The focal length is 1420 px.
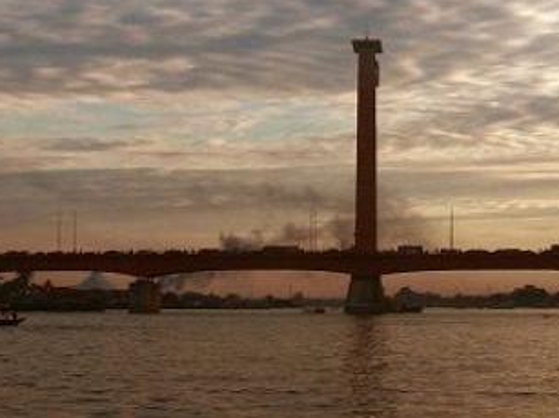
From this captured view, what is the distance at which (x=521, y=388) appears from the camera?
59.1 metres

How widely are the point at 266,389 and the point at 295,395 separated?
9.35 ft

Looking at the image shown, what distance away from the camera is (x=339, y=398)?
52198 millimetres

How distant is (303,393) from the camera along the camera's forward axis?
180 ft

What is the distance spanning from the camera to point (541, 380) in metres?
64.4

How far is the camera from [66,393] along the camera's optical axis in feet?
175

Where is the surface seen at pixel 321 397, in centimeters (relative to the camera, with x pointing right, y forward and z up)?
(153, 5306, -699)

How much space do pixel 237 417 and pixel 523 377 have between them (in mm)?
26094

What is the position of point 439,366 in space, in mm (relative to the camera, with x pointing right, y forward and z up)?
(8460, 76330, -8356)

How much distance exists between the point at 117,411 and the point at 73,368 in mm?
26557

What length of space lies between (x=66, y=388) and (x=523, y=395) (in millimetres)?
17768

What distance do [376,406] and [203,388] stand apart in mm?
10468

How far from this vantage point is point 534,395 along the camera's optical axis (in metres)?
55.0

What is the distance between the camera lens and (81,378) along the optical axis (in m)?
62.5

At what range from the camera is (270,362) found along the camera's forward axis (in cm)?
7812

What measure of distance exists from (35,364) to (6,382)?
1515 centimetres

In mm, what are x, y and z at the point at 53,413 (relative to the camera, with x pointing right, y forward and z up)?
(-7100, 44394, -6453)

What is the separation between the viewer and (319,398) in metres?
52.2
